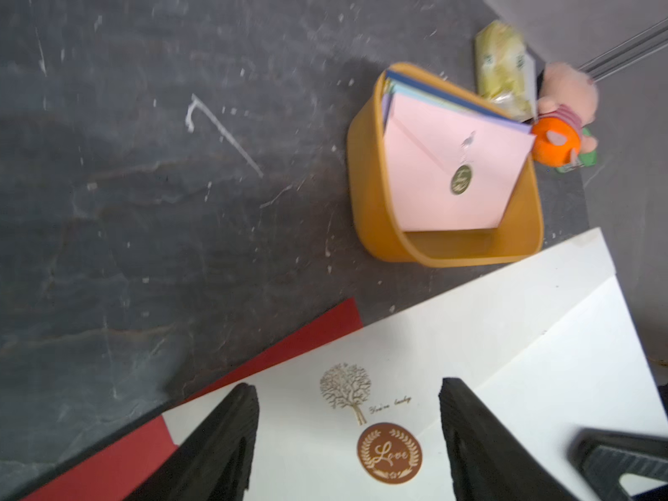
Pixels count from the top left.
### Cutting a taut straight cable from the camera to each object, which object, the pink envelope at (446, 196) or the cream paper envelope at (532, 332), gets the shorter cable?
the cream paper envelope

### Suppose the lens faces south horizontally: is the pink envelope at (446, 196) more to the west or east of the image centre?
west

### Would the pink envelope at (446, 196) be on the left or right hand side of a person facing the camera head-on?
left

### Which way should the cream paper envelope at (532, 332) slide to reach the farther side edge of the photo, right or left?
left

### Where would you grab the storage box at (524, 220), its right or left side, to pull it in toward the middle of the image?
left

